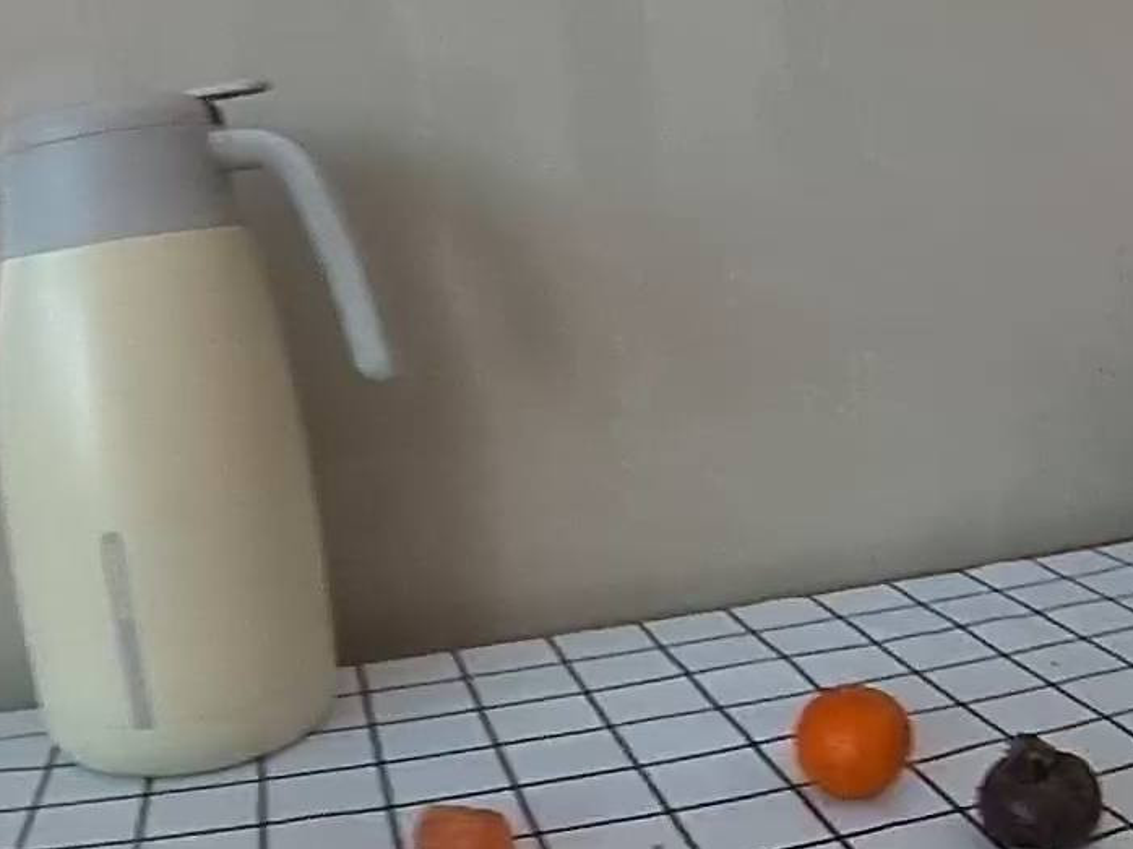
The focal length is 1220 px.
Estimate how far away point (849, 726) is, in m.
0.403
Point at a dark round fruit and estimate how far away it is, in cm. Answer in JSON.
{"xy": [1041, 792], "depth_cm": 35.1}
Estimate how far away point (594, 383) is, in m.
0.625
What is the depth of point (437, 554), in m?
0.638
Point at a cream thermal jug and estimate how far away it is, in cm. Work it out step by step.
Location: (166, 543)
Edges: (166, 95), (227, 763)
Size in pixels = √((227 - 166)² + (763 - 95)²) = 671 px
Physical size ≈ 27.4 cm
Distance from the camera = focal length × physical size / size in pixels = 1220 × 27.4 / 671 = 49.8 cm
